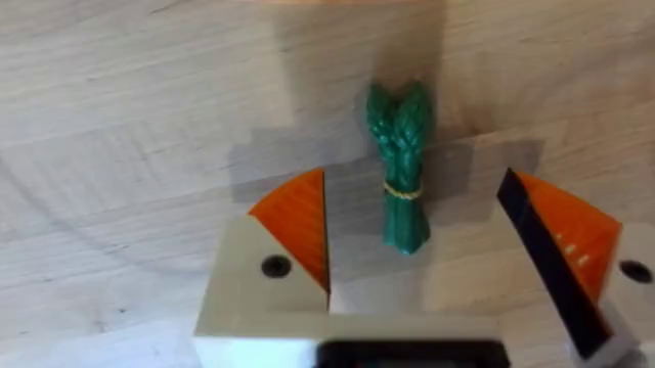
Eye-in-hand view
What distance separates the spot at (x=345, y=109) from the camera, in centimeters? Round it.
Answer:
About 20 centimeters.
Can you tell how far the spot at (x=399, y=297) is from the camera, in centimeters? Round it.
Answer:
Looks like 25 centimeters.
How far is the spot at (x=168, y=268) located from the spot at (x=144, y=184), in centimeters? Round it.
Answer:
That's roughly 5 centimeters.
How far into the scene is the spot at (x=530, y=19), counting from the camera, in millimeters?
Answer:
Roughly 194 millimeters from the viewpoint.
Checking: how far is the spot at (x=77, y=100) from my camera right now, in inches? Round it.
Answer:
Looks like 7 inches.
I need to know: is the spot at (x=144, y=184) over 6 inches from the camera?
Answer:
Yes.
